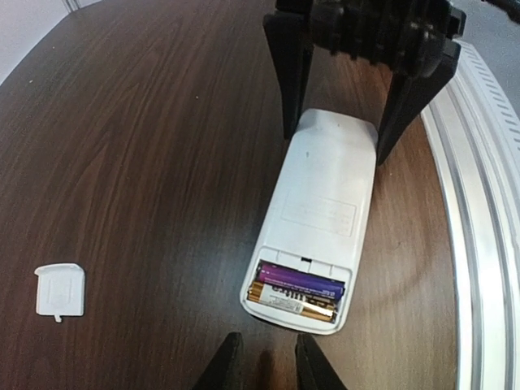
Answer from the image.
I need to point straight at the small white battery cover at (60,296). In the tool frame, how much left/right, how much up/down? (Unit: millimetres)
146 mm to the left / 34 mm down

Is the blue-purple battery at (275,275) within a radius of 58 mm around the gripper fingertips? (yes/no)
yes

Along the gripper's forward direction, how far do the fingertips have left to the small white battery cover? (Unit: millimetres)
42 mm

